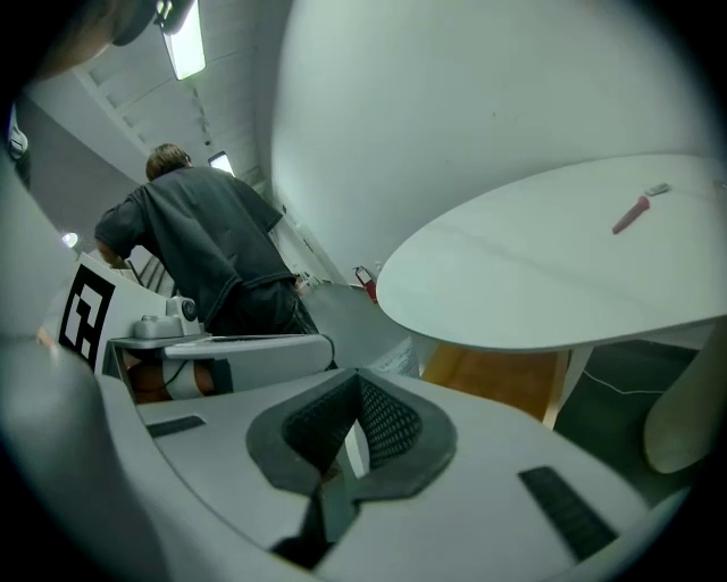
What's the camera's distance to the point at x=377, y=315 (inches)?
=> 68.6
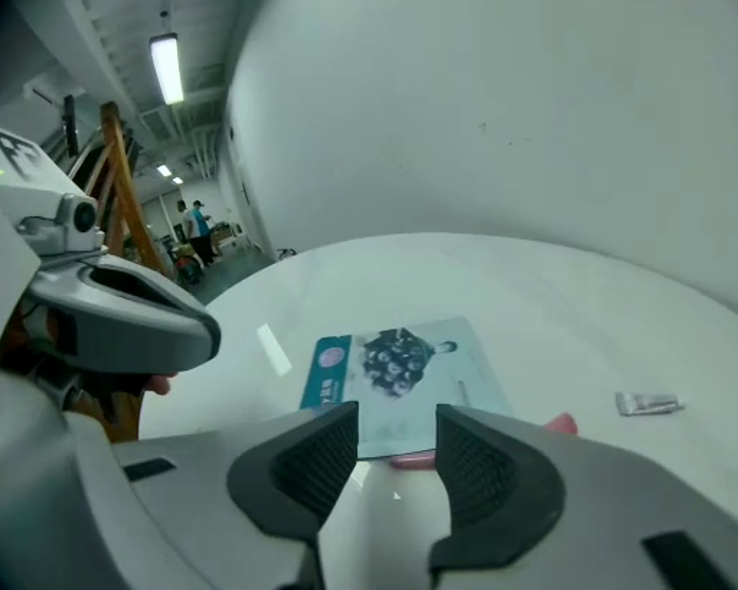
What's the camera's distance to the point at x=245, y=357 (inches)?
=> 8.9
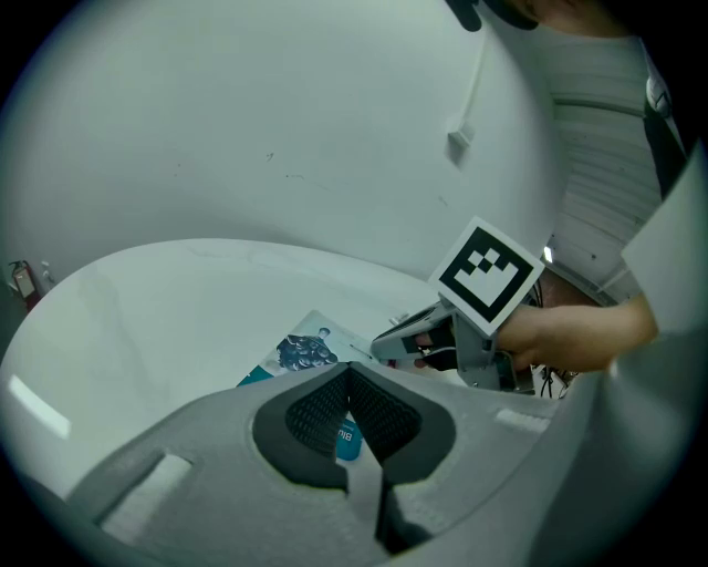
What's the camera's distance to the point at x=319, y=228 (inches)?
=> 18.8
